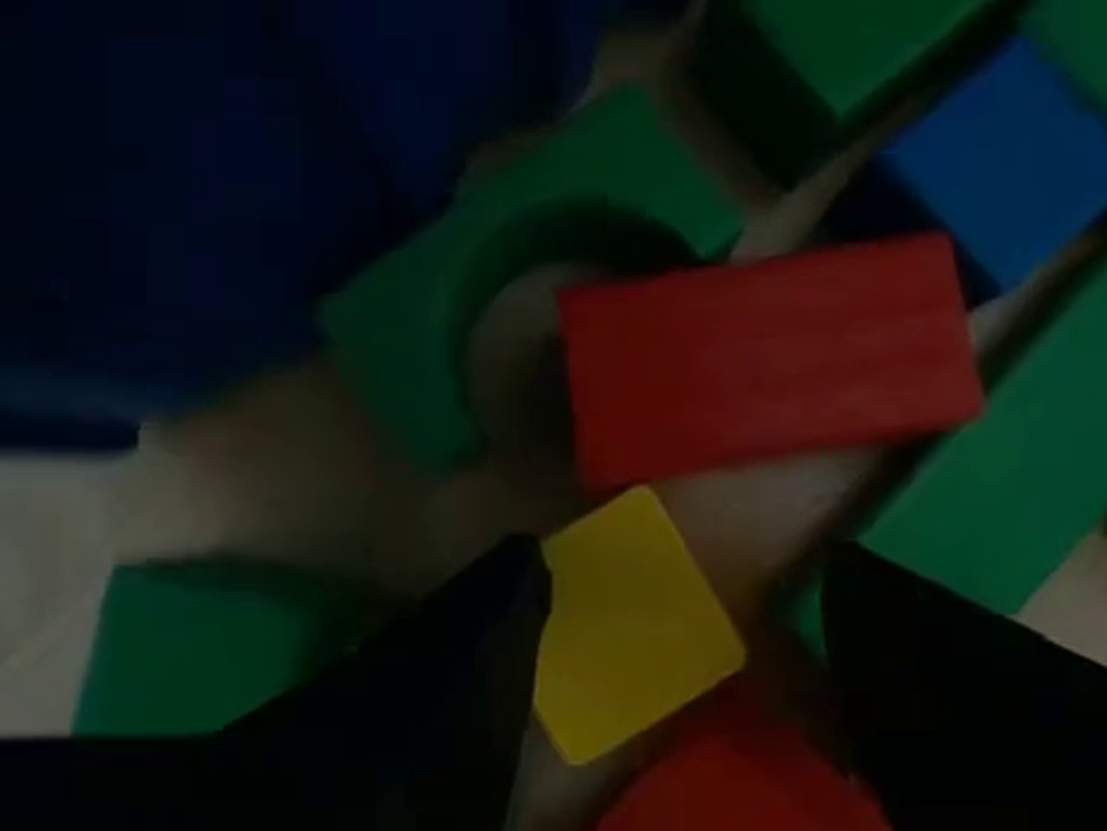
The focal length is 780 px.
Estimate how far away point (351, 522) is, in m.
0.13
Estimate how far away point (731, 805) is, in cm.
12.0
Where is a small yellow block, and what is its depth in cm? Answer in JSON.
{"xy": [627, 620], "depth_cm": 10.1}
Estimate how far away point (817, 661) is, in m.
0.13
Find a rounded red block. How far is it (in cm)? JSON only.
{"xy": [728, 793], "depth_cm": 12.1}
